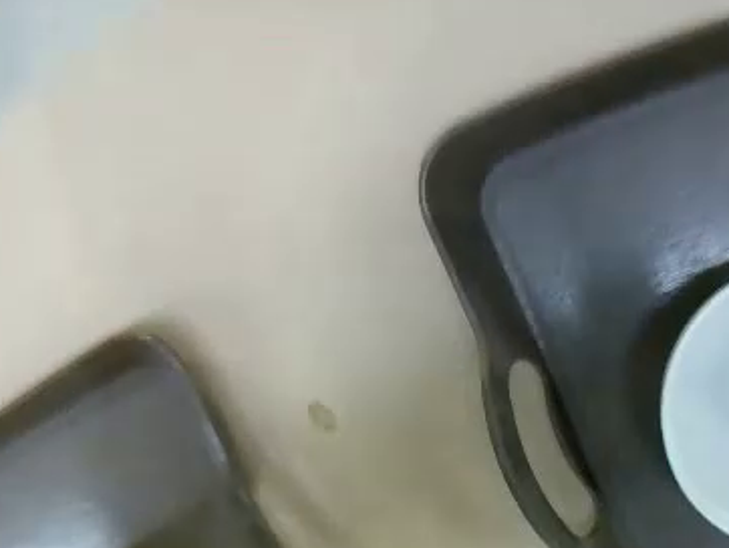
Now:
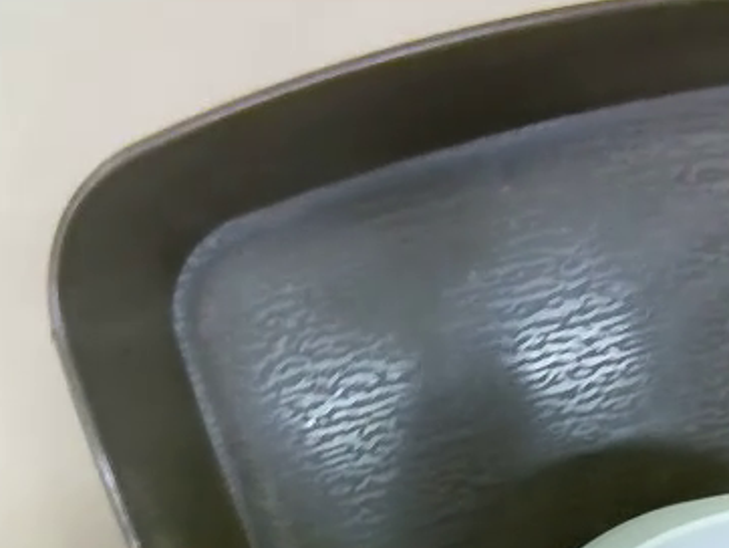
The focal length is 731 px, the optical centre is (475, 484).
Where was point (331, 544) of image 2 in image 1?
[577, 327]
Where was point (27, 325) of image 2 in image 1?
[388, 220]
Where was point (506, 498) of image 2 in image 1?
[672, 294]
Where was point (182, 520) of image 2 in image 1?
[494, 315]
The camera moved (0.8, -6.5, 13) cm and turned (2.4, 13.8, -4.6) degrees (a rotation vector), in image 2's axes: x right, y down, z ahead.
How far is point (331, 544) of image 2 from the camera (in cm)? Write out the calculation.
Same point in image 1: (577, 327)
Lens distortion: small
Without the rotation = (577, 327) rotated by (-2.4, -13.8, 4.6) degrees = (411, 361)
Disparity in y = 361 - 544 = -183 px
Pixels from centre = 361 - 484 = -123 px
Depth = (focal length × move down - pixels from centre × move ahead) / disparity = (731 × (-6.5) - (-123) × 13) / (-183) = (-4751.5 - (-1599)) / (-183) = -3152.5 / (-183) = 17.2 cm
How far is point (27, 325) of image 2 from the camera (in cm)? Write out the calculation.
Same point in image 1: (388, 220)
Lens distortion: too large to triangulate
Estimated depth ≈ 14.3 cm
